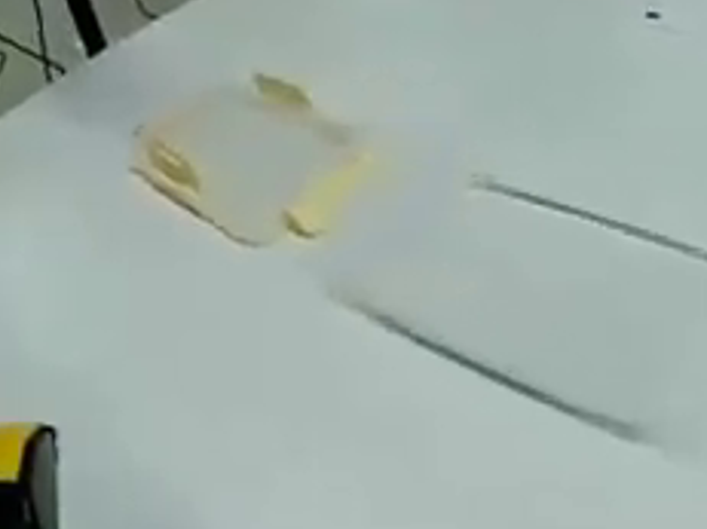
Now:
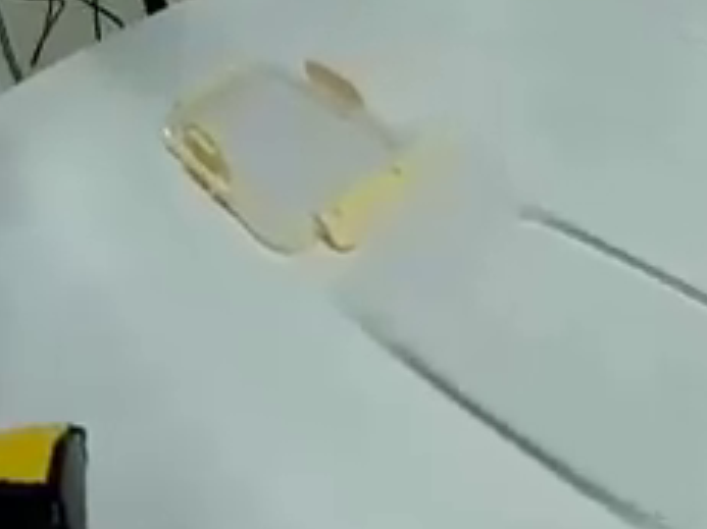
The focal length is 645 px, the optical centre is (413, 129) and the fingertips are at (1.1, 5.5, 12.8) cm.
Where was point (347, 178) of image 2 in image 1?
[307, 174]
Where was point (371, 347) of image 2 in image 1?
[351, 317]
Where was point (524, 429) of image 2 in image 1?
[503, 367]
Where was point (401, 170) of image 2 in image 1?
[357, 161]
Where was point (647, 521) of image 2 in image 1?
[623, 426]
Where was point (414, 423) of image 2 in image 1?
[400, 376]
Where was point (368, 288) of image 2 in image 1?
[340, 267]
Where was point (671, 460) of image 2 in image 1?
[638, 372]
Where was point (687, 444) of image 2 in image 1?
[653, 358]
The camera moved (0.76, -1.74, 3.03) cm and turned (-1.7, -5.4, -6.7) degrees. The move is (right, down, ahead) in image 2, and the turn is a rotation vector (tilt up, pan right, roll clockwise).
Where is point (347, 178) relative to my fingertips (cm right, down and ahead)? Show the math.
Same point in image 1: (307, 174)
Lens distortion: small
Without the rotation = (307, 174) rotated by (1.7, 5.4, 6.7) degrees = (365, 145)
Parallax in y = 145 - 178 = -33 px
Pixels from centre = 145 - 129 = 16 px
Depth = (focal length * move down - pixels from centre * move ahead) / parallax = (645 * (-1.74) - 16 * 3.03) / (-33) = (-1122.3 - 48.48) / (-33) = -1170.78 / (-33) = 35.5 cm
Right of the camera = (x - centre x) * depth / focal length = (347 - 413) * 35.5 / 645 = -3.6 cm
Down from the camera = (y - centre y) * depth / focal length = (178 - 129) * 35.5 / 645 = 2.7 cm
Offset = (right, down, depth) - fingertips = (-3.6, 2.7, 35.5) - (1.1, 5.5, 12.8) = (-4.7, -2.8, 22.7) cm
Between the fingers? no
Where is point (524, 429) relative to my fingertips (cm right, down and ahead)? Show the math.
Same point in image 1: (503, 367)
Lens distortion: too large to triangulate
Depth by eye ~ 22.8 cm
Right of the camera ~ 4.3 cm
Down from the camera ~ 11.6 cm
Offset = (right, down, depth) - fingertips = (4.3, 11.6, 22.8) - (1.1, 5.5, 12.8) = (3.2, 6.1, 10.0) cm
Between the fingers? no
